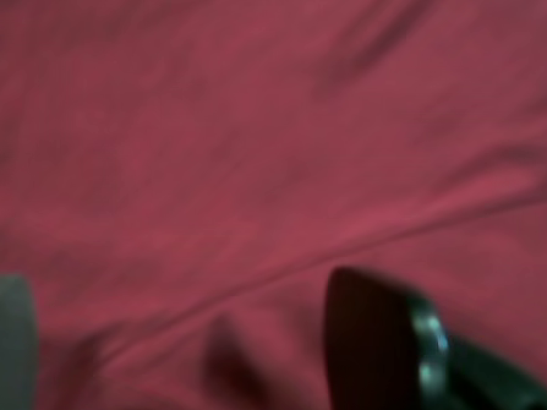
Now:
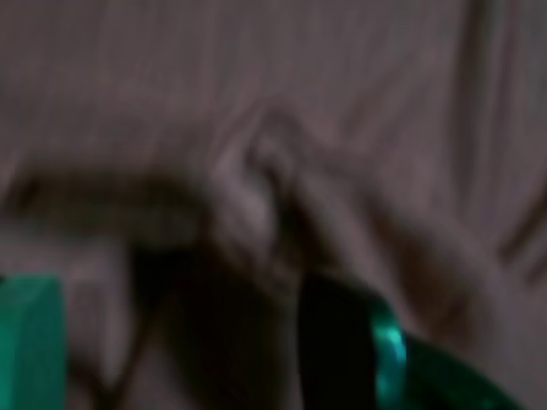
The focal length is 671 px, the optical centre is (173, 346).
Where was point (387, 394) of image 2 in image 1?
on the gripper
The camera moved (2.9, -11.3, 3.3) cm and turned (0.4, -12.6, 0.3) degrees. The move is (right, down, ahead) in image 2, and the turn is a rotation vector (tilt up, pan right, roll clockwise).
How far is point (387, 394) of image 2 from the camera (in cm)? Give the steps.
Same point in image 1: it moves with the camera, so can't triangulate
Estimated depth ≈ 8.4 cm
